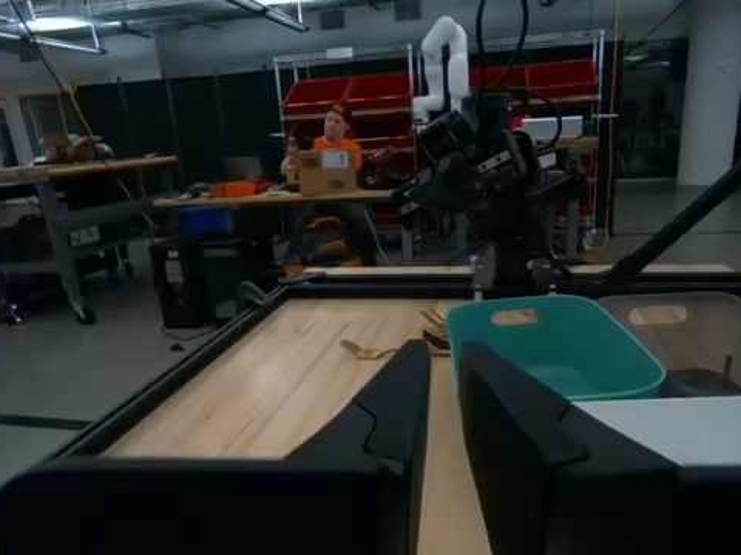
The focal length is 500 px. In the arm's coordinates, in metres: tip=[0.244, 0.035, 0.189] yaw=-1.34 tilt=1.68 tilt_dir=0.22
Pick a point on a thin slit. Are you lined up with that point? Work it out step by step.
Thin slit: pixel (445, 417)
Going straight down, the gripper lands: below the image
Gap right in the image ≈ 0.020 m
Gap up in the image ≈ 0.317 m
Image right, in the arm's axes = (cos(yaw), sin(yaw)) = (cos(-1.34), sin(-1.34)) = (0.229, -0.973)
Image up, in the arm's axes = (-sin(yaw), cos(yaw)) = (0.973, 0.229)
Move = gap right × image right + gap up × image up = 0.020 × (0.229, -0.973) + 0.317 × (0.973, 0.229) = (0.313, 0.053) m
New position = tip + move = (0.244, 0.035) + (0.313, 0.053) = (0.557, 0.088) m
Distance to move = √(0.313² + 0.053²) = 0.317 m
Lined up (within 0.02 m)? 0.317 ≥ 0.02, so no
